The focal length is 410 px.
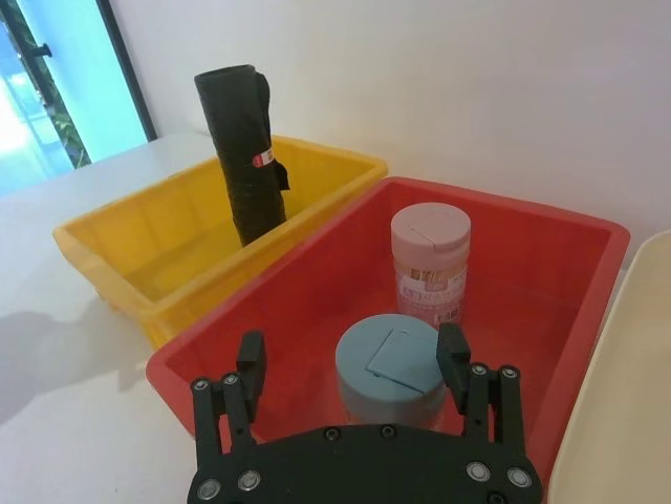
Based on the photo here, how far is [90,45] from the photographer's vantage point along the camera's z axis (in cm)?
88.9

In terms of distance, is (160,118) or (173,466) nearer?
(173,466)

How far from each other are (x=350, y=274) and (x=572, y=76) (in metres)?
0.218

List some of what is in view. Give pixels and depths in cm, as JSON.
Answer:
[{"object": "cylindrical garbage bag roll", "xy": [243, 146], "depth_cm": 33.1}, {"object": "round blue-lidded jar", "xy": [391, 363], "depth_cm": 17.1}, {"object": "red bin", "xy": [305, 306], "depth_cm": 28.7}, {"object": "smooth yellow bin", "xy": [125, 258], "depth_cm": 37.7}]

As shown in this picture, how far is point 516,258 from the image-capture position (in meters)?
0.298

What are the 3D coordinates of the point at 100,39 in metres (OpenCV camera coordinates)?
(-0.484, -0.434, 0.832)

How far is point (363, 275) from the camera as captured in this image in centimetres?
33.4

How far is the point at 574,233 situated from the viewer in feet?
0.868

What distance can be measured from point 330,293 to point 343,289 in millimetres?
15

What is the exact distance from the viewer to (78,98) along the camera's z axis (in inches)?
45.26

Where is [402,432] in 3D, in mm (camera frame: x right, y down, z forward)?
(18, 49, 113)

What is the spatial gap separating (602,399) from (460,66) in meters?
0.271

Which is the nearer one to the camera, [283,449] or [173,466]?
[283,449]

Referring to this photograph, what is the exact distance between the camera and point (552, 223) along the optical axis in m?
0.270

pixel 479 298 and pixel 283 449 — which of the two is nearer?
pixel 283 449

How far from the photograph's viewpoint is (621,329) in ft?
0.826

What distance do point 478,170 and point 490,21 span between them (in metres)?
0.123

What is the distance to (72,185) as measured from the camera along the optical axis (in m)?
0.574
